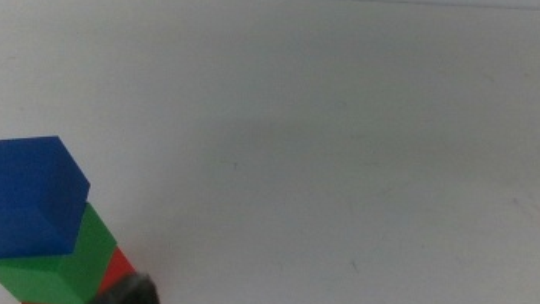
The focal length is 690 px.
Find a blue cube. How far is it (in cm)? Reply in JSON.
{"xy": [19, 203], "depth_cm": 37.5}
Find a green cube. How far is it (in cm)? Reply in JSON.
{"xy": [46, 280], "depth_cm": 41.3}
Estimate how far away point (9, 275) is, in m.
0.42
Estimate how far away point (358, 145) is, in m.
0.56
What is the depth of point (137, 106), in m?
0.62
